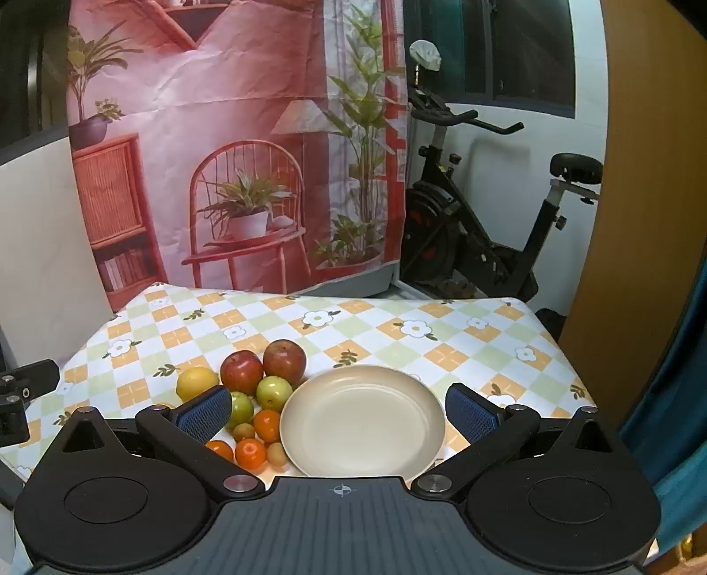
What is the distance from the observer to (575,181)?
32.66 inches

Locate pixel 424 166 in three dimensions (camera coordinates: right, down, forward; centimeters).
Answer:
(38.5, -64.5, 136.8)

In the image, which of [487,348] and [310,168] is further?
[310,168]

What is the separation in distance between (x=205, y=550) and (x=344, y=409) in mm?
393

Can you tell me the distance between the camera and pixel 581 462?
0.168 ft

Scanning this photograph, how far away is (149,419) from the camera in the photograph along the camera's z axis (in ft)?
0.25

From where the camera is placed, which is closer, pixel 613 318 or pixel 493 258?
pixel 613 318

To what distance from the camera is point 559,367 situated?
18.09 inches

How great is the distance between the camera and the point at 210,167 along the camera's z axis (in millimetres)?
897

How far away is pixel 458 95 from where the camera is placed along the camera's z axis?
1.45 m

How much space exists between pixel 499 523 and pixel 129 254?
106.6 cm

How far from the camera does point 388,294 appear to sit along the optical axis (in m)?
1.63

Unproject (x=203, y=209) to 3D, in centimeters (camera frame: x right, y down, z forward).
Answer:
(-42.9, -31.3, 94.7)

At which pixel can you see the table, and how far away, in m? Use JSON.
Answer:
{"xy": [442, 327], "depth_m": 0.581}

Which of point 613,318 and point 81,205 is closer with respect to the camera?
point 613,318

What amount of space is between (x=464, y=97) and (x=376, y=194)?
85.8 centimetres

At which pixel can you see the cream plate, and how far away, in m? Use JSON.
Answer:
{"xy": [363, 420], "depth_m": 0.401}

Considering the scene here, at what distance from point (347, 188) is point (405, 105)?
0.47m

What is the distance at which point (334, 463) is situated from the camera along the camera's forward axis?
1.134ft
